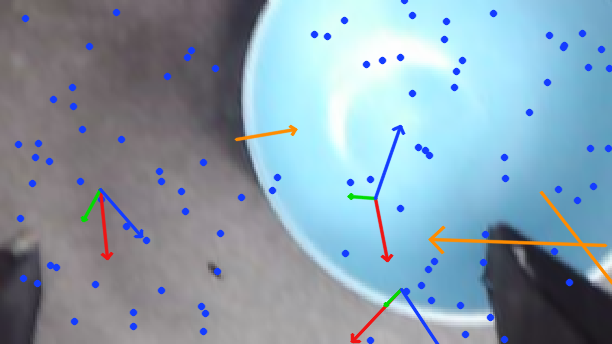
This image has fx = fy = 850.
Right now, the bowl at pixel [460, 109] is 0.190 metres from the gripper tips.
